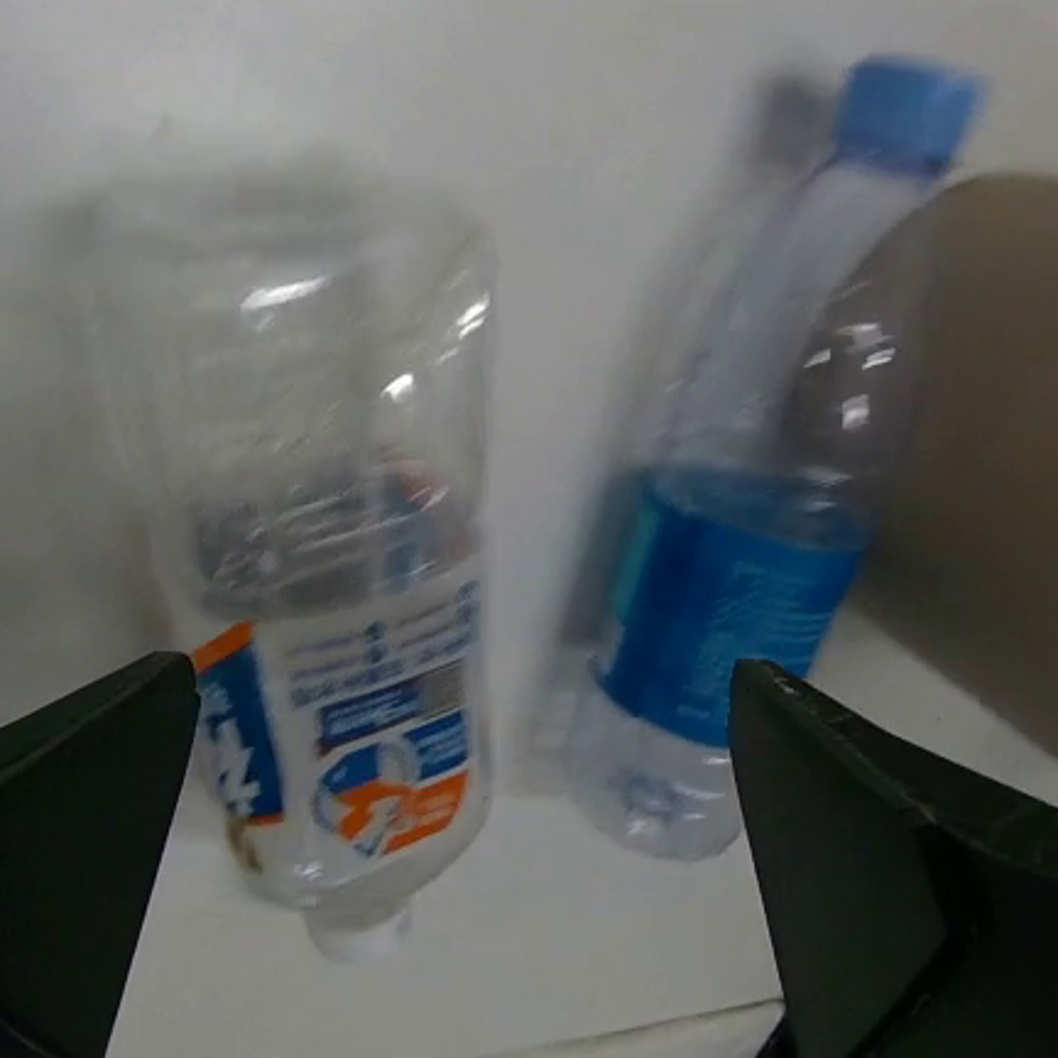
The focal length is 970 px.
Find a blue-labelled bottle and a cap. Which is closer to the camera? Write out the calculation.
Blue-labelled bottle: at (762, 473), depth ≈ 26.6 cm
Cap: at (909, 108), depth ≈ 22.4 cm
Compare the depths: 22.4 < 26.6
Closer: cap
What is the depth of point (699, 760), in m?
0.275
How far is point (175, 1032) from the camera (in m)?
0.300
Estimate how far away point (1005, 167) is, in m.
0.311
